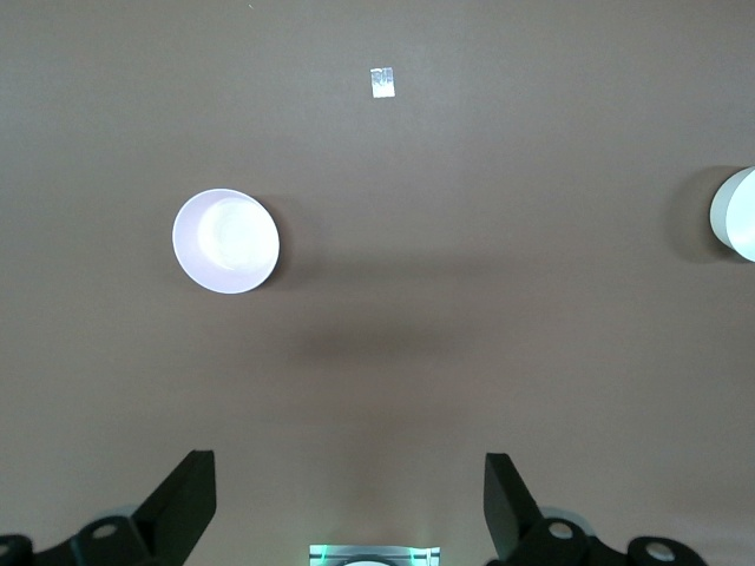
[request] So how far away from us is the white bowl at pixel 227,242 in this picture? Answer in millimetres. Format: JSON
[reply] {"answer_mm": 556}
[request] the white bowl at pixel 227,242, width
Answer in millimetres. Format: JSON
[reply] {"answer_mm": 120}
